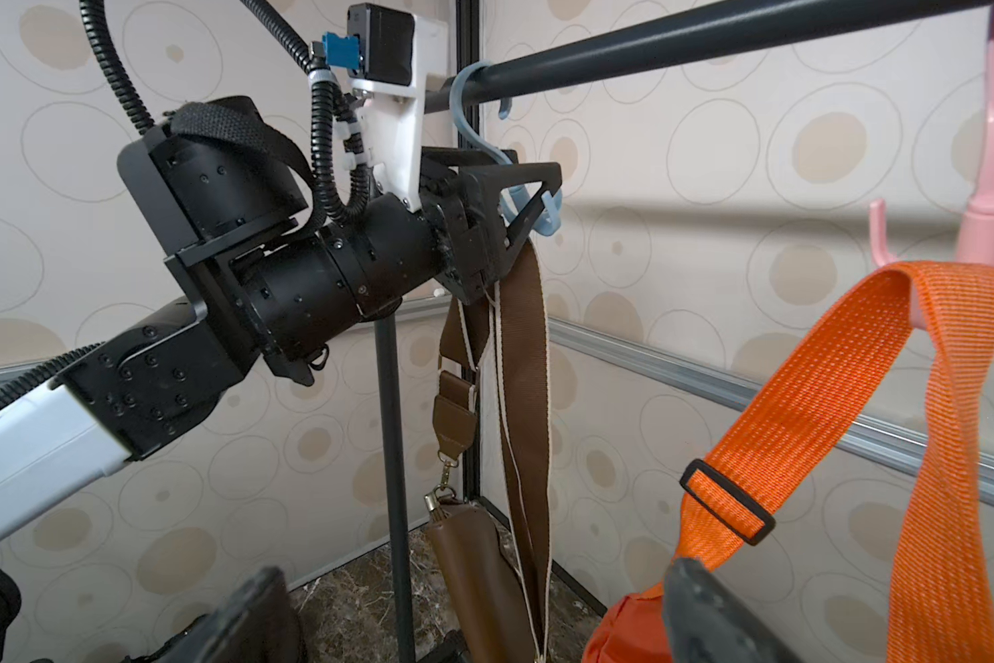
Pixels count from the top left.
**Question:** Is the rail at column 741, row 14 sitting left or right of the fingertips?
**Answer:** Right.

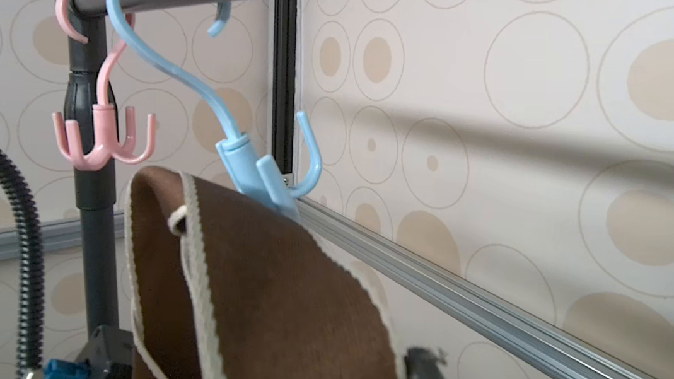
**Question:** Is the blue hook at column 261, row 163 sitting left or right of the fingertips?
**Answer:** Left.

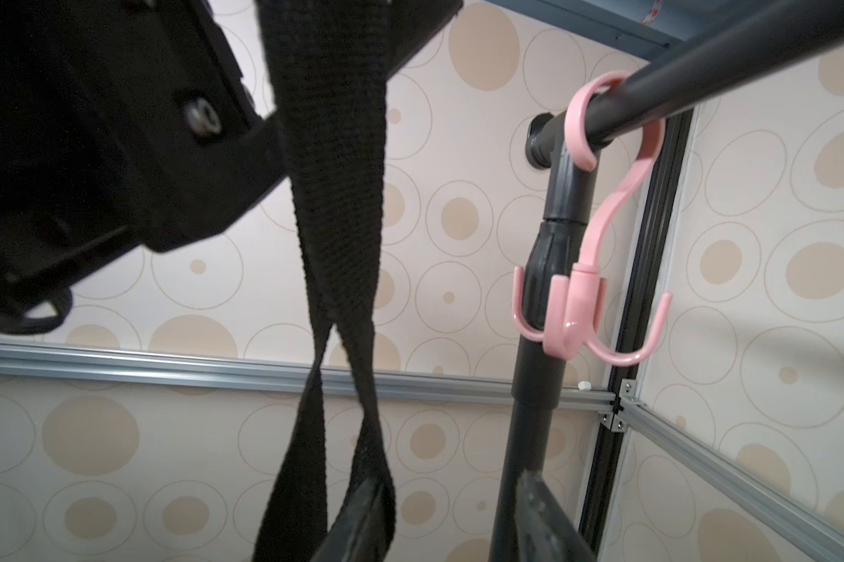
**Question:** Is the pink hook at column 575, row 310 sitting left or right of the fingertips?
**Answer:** Right.

